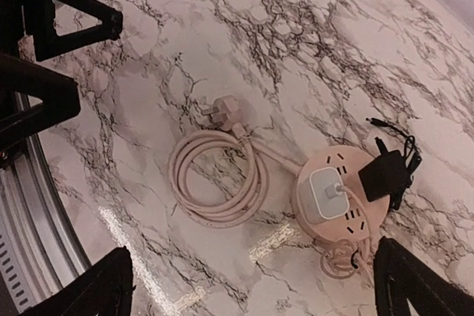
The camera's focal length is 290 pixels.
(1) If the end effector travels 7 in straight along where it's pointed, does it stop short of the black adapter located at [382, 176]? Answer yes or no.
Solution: no
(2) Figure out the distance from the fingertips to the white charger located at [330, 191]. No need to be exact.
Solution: approx. 6 in
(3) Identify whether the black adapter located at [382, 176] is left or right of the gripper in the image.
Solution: right
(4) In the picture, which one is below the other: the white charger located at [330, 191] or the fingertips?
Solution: the fingertips
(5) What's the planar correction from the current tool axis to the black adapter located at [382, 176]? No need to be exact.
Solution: right by 5 in, down by 2 in
